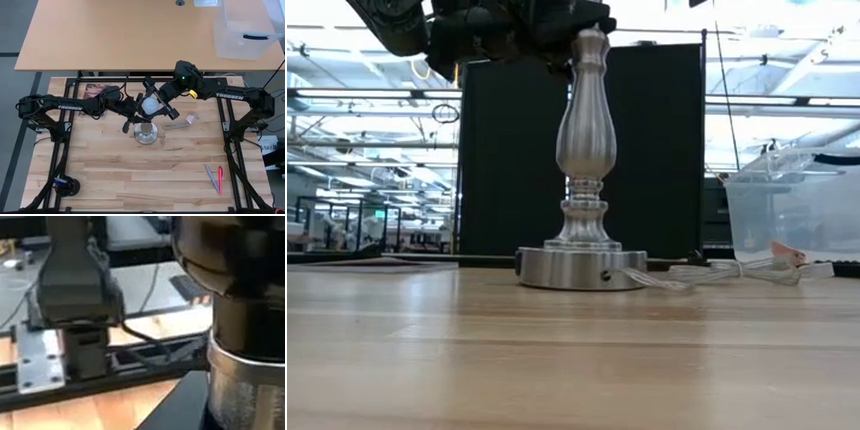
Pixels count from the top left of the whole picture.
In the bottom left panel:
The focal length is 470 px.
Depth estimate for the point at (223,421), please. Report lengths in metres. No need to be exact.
0.08 m
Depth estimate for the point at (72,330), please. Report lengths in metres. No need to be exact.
0.52 m
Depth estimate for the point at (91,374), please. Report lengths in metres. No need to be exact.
0.54 m
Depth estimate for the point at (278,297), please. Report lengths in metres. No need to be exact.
0.06 m
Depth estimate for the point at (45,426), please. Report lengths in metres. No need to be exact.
0.49 m
